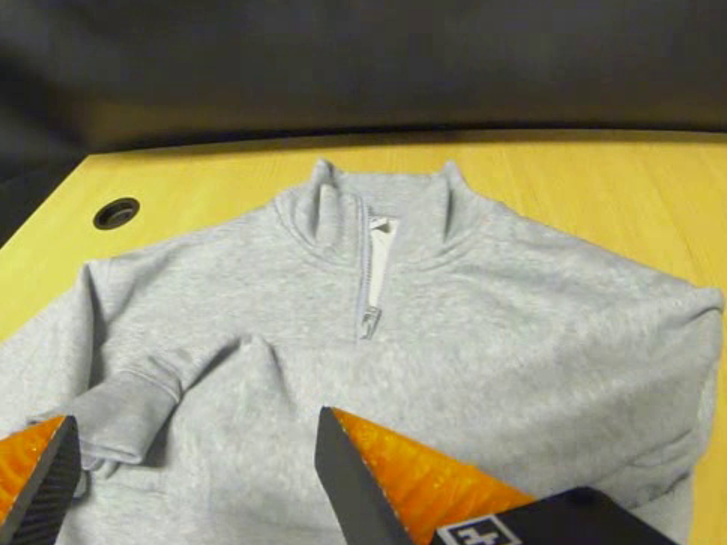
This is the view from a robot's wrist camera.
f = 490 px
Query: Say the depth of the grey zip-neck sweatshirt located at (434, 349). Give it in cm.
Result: 29.4 centimetres
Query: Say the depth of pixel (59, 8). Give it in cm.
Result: 33.0 centimetres
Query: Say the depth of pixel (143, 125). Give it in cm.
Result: 48.0 centimetres
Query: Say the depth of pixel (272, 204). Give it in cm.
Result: 40.4 centimetres
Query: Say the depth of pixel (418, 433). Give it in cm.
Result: 24.9 centimetres
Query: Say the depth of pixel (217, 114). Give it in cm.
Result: 47.0 centimetres
